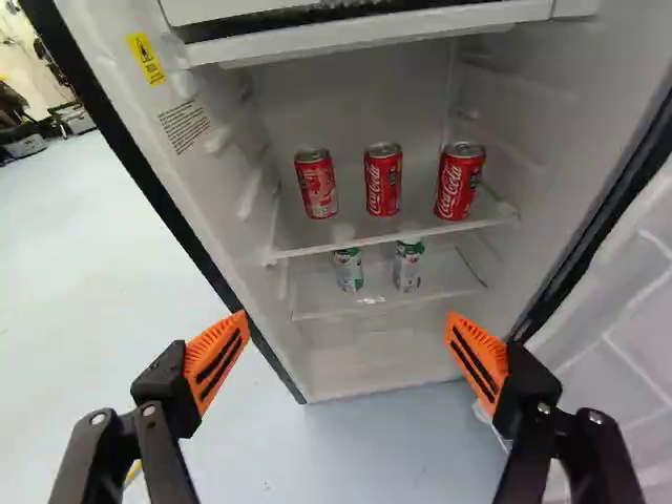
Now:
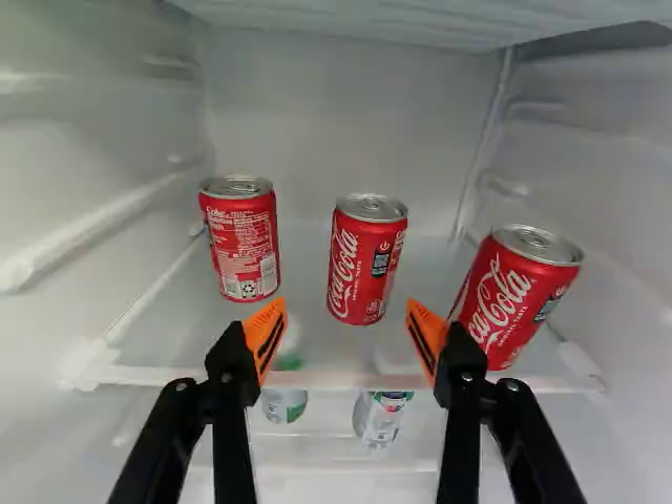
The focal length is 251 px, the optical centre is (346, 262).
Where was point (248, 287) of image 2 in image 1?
[325, 208]
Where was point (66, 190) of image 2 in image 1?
[243, 174]
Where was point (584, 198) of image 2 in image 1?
[503, 116]
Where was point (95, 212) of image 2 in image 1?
[250, 183]
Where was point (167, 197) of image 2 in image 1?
[263, 171]
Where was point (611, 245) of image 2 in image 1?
[515, 140]
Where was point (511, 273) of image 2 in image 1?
[453, 167]
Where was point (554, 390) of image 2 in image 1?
[491, 223]
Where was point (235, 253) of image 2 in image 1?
[318, 190]
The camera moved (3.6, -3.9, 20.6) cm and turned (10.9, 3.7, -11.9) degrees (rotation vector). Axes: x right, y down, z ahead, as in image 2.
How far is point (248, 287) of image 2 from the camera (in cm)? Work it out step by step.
Match in image 1: (325, 208)
Lens distortion: small
Corrected for the turn = (325, 208) rotated by (-10.9, -3.7, 11.9) degrees = (316, 251)
Disparity in x = 316 − 248 = 68 px
Pixels from centre = 316 − 346 = -30 px
Depth = (focal length × move right − pixels from centre × move ahead) / disparity = (251 × 3.6 − (-30) × 20.6) / 68 = (903.6 − (-618)) / 68 = 1521.6 / 68 = 22.4 cm
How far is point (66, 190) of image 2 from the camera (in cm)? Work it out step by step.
Match in image 1: (243, 174)
Lens distortion: too large to triangulate
Depth ≈ 15.7 cm
